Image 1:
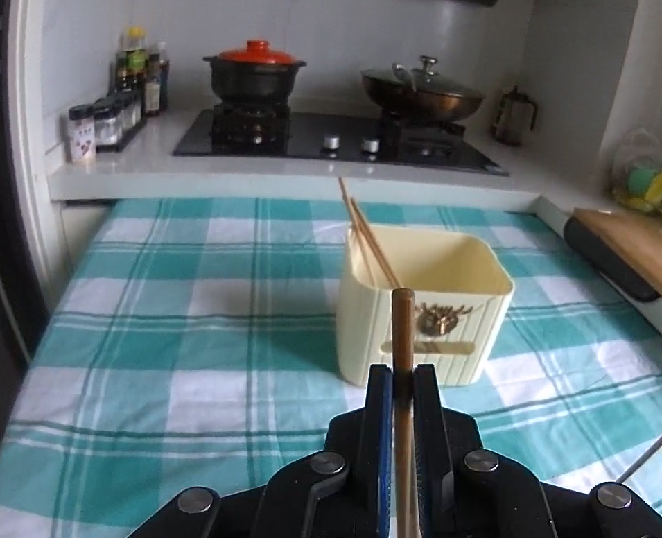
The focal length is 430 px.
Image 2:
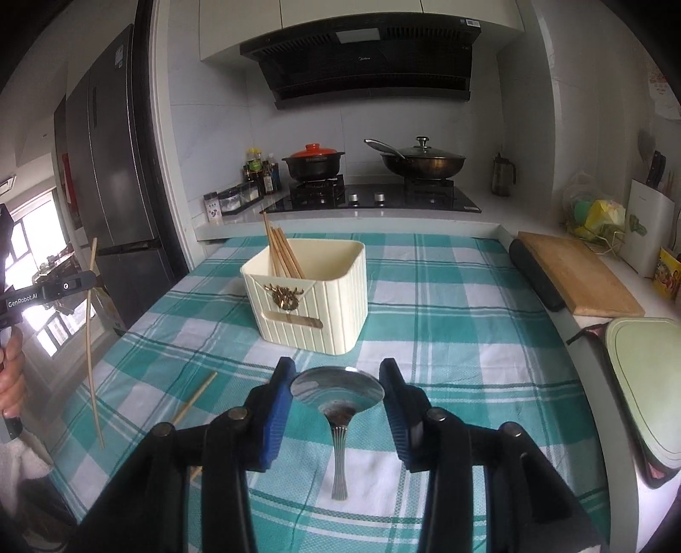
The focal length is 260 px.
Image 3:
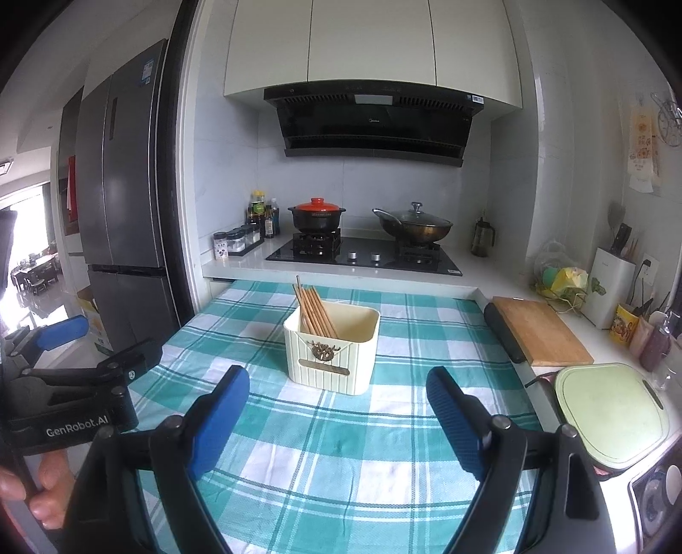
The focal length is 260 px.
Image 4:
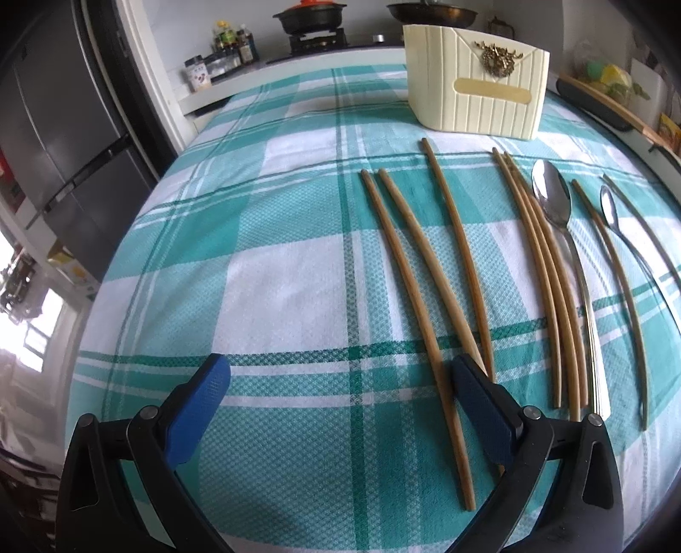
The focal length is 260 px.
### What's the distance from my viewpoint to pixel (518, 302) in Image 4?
Roughly 121 mm

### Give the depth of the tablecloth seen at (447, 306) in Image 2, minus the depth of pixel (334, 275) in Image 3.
-436 mm

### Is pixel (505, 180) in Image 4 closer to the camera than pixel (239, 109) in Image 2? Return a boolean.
True

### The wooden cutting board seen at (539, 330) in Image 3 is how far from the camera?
Roughly 513 mm

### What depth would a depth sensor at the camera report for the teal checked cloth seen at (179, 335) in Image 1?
Roughly 473 mm

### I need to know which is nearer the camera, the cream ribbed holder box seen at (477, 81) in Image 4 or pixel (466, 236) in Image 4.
Pixel (466, 236) in Image 4

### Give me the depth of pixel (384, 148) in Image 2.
Roughly 664 mm

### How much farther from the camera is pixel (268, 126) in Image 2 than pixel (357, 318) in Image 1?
725 mm

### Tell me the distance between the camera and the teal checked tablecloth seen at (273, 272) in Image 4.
Roughly 159 mm

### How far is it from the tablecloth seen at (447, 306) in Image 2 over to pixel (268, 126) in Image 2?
Roughly 1256 mm

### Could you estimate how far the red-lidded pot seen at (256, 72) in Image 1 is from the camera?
Roughly 874 mm

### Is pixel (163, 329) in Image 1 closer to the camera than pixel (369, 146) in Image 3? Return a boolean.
True

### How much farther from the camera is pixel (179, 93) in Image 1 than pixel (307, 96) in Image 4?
782 mm

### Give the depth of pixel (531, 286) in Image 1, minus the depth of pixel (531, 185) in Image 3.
-96 mm

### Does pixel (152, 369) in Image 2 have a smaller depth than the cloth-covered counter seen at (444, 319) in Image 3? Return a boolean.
True

